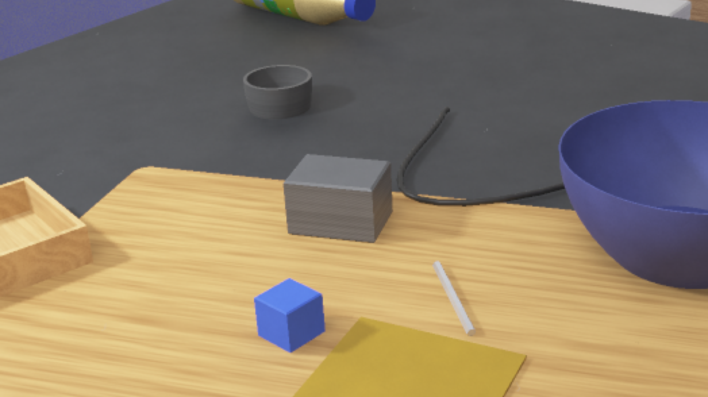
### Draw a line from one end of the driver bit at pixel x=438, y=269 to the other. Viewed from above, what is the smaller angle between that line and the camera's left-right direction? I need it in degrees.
79

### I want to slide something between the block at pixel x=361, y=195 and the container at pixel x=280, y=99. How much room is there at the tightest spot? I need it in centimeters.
15

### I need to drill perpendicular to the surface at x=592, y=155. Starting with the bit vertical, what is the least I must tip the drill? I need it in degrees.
69

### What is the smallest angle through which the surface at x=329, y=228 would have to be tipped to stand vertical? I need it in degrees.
0

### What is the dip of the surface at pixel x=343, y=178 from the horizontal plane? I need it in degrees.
1

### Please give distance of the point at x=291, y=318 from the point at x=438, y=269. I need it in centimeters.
11

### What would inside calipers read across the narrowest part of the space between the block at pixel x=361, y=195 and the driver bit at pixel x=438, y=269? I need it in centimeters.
5

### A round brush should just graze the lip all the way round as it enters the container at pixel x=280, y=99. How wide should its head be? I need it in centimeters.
5

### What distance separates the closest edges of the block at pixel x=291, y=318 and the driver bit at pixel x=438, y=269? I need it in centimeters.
7

